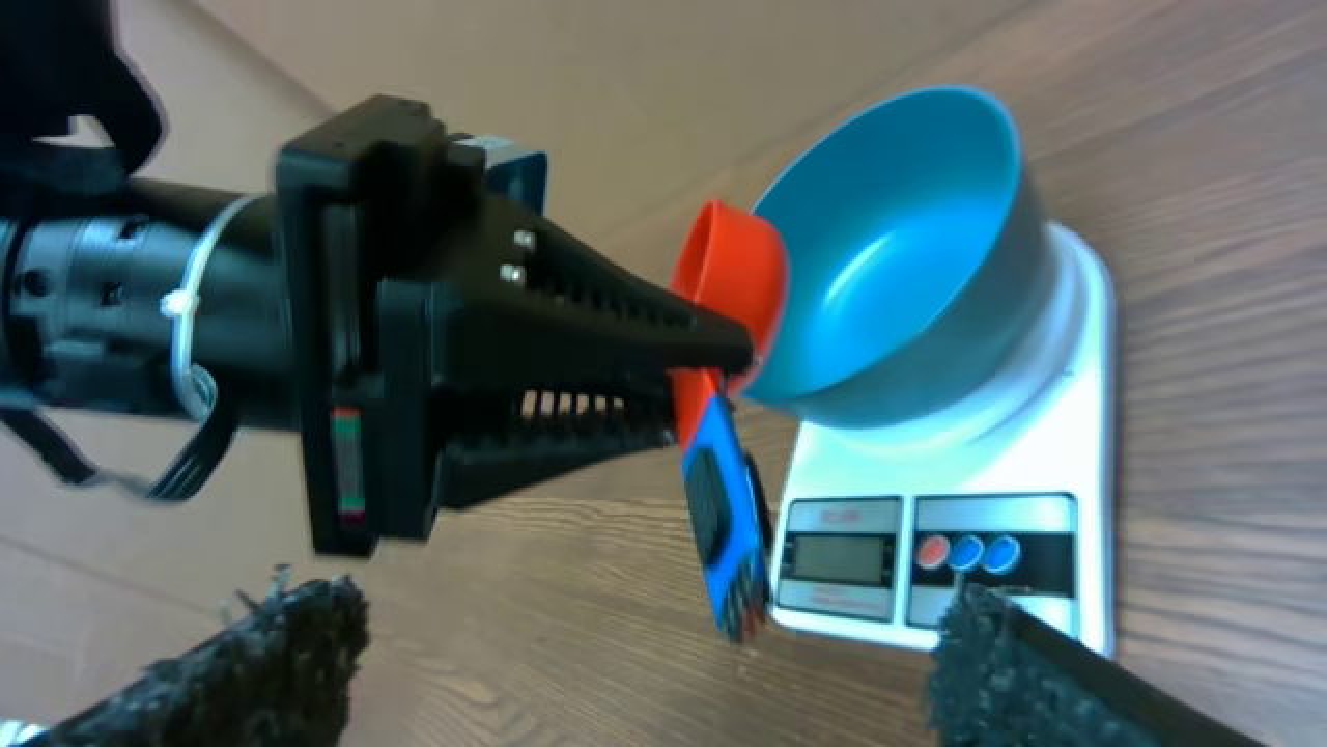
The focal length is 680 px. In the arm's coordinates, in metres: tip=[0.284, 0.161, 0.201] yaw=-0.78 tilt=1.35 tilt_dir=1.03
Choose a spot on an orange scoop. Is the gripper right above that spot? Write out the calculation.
Orange scoop: pixel (730, 277)
Spot straight below the gripper: below the picture
Error right in the picture ~ 0.001 m
Error up in the picture ~ 0.107 m
Picture right, in the arm's axes = (cos(yaw), sin(yaw)) = (cos(-0.78), sin(-0.78)) = (0.711, -0.703)
Picture up, in the arm's axes = (-sin(yaw), cos(yaw)) = (0.703, 0.711)
Move = error right * picture right + error up * picture up = 0.001 * (0.711, -0.703) + 0.107 * (0.703, 0.711) = (0.076, 0.075) m
New position = tip + move = (0.284, 0.161) + (0.076, 0.075) = (0.360, 0.236) m
Length of the move = sqrt(0.076**2 + 0.075**2) = 0.107 m
Lined up (within 0.02 m)? 0.107 >= 0.02, so no
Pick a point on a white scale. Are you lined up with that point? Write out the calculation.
White scale: pixel (965, 490)
Spot straight below the gripper: below the picture
Error right in the picture ~ -0.011 m
Error up in the picture ~ 0.127 m
Picture right, in the arm's axes = (cos(yaw), sin(yaw)) = (cos(-0.78), sin(-0.78)) = (0.711, -0.703)
Picture up, in the arm's axes = (-sin(yaw), cos(yaw)) = (0.703, 0.711)
Move = error right * picture right + error up * picture up = -0.011 * (0.711, -0.703) + 0.127 * (0.703, 0.711) = (0.081, 0.098) m
New position = tip + move = (0.284, 0.161) + (0.081, 0.098) = (0.365, 0.259) m
Length of the move = sqrt(0.081**2 + 0.098**2) = 0.127 m
Lined up (within 0.02 m)? 0.127 >= 0.02, so no
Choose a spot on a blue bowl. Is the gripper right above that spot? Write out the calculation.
Blue bowl: pixel (900, 208)
Spot straight below the gripper: below the picture
Error right in the picture ~ 0.022 m
Error up in the picture ~ 0.278 m
Picture right, in the arm's axes = (cos(yaw), sin(yaw)) = (cos(-0.78), sin(-0.78)) = (0.711, -0.703)
Picture up, in the arm's axes = (-sin(yaw), cos(yaw)) = (0.703, 0.711)
Move = error right * picture right + error up * picture up = 0.022 * (0.711, -0.703) + 0.278 * (0.703, 0.711) = (0.211, 0.182) m
New position = tip + move = (0.284, 0.161) + (0.211, 0.182) = (0.495, 0.343) m
Length of the move = sqrt(0.211**2 + 0.182**2) = 0.279 m
Lined up (within 0.02 m)? 0.279 >= 0.02, so no
